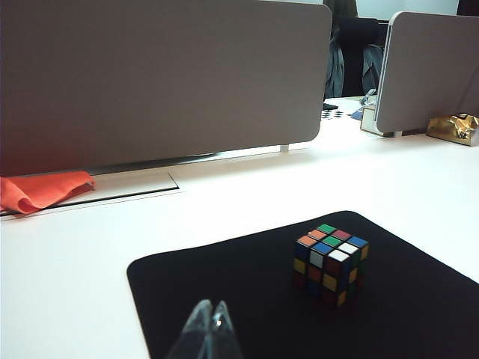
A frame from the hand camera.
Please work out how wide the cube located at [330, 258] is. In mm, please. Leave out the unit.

87

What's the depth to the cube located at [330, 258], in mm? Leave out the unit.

341

